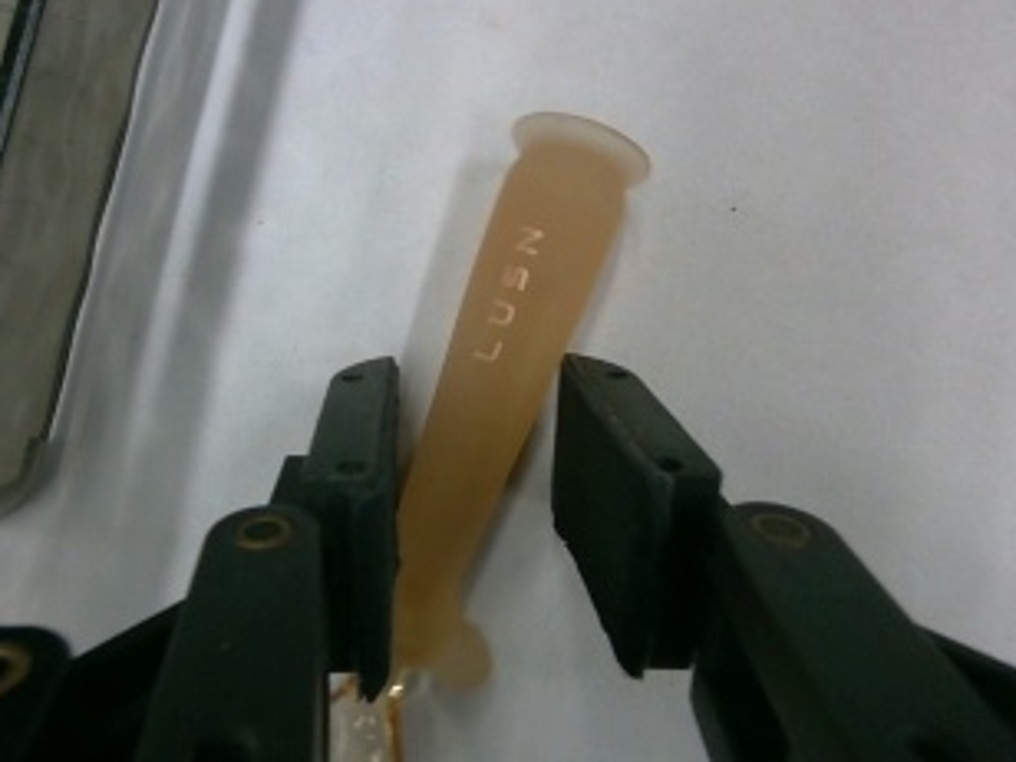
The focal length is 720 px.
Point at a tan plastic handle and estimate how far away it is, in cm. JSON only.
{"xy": [512, 367], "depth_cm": 9.7}
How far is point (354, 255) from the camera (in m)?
0.116
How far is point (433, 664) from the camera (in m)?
0.098
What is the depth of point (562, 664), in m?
0.108
